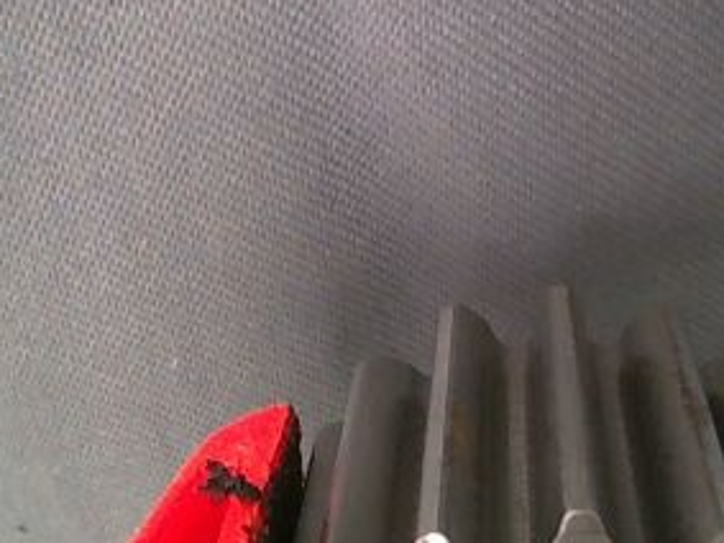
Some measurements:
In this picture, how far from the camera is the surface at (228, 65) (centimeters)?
10.1 centimeters
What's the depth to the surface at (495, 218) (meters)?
0.109 meters
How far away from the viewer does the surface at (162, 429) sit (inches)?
5.0 inches
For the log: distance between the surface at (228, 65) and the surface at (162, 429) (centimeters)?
5.0 centimeters
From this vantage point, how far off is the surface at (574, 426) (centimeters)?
7.3 centimeters
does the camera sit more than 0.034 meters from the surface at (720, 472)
Yes
